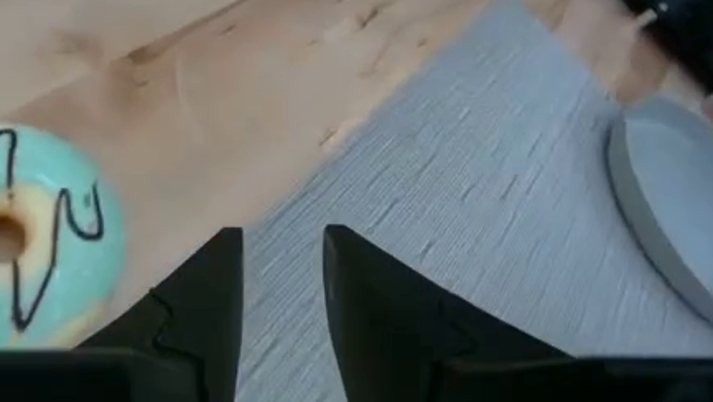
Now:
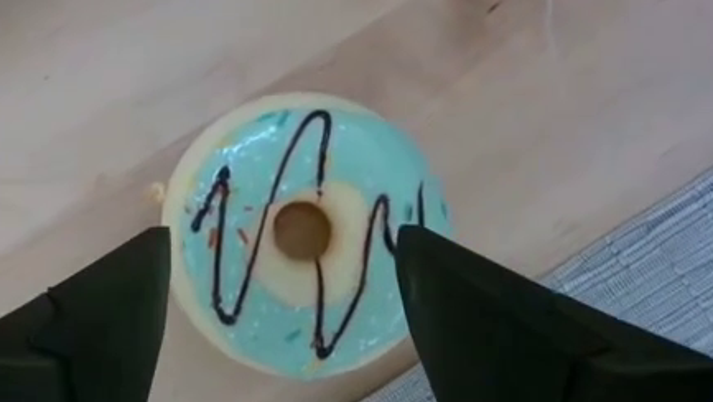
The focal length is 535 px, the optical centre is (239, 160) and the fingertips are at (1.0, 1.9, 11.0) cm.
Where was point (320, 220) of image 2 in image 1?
[15, 231]
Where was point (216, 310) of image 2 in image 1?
out of view
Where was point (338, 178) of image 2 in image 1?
[25, 179]
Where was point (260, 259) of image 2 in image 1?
out of view
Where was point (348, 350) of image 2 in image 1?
[46, 318]
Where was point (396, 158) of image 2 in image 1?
[73, 163]
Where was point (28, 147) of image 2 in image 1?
out of view
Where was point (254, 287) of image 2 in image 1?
out of view
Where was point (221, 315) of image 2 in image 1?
out of view
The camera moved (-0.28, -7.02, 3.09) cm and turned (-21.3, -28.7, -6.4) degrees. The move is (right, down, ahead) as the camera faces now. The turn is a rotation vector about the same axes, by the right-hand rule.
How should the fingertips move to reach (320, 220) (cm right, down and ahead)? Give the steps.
Match in image 1: (15, 231)
Lens distortion: small
Without the rotation = (15, 231) rotated by (21.3, 28.7, 6.4) degrees = (301, 18)
Shift in y = 18 − 220 = -202 px
Pixels from centre = 18 − 160 = -142 px
Depth = (focal length × move down − pixels from centre × move ahead) ÷ shift = (535 × (-7.02) − (-142) × 3.09) ÷ (-202) = (-3755.7 − (-438.78)) ÷ (-202) = -3316.92 ÷ (-202) = 16.4 cm
Right of the camera = (x − centre x) × depth ÷ focal length = (320 − 239) × 16.4 ÷ 535 = 2.5 cm
Down from the camera = (y − centre y) × depth ÷ focal length = (220 − 160) × 16.4 ÷ 535 = 1.8 cm
Offset = (right, down, depth) − fingertips = (2.5, 1.8, 16.4) − (1.0, 1.9, 11.0) = (1.5, -0.1, 5.4) cm
If I closed now, would that point be between the fingertips? no
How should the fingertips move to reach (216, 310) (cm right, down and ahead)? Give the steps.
Match in image 1: out of view, so can't triangulate
Depth by eye ≈ 14.5 cm
Right of the camera = (x − centre x) × depth ÷ focal length = (216 − 239) × 14.5 ÷ 535 = -0.6 cm
Down from the camera = (y − centre y) × depth ÷ focal length = (310 − 160) × 14.5 ÷ 535 = 4.1 cm
Offset = (right, down, depth) − fingertips = (-0.6, 4.1, 14.5) − (1.0, 1.9, 11.0) = (-1.6, 2.2, 3.5) cm
If I closed now, would that point be between the fingertips? no
